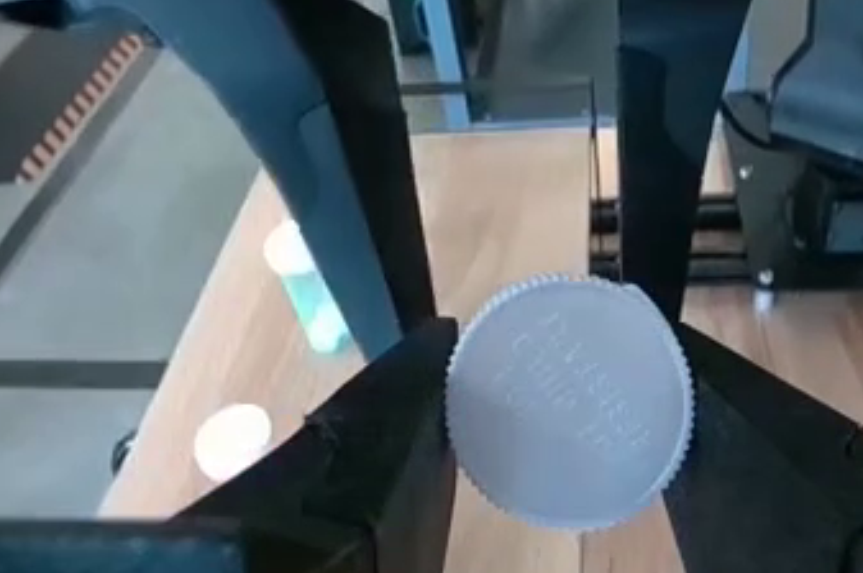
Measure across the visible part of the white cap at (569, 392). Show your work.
True size ≈ 2.6 cm
Edge pixels: (569, 277), (569, 528)
Apparent size = 528 − 277 = 251 px
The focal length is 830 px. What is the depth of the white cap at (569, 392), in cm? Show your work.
Depth = focal length × true size ÷ apparent size = 830 × 2.6 ÷ 251 = 8.6 cm
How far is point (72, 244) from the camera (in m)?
2.15
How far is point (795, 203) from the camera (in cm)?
56.8
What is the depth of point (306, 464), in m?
0.07
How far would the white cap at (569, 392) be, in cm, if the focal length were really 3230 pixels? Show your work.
Depth = focal length × true size ÷ apparent size = 3230 × 2.6 ÷ 251 = 33.5 cm
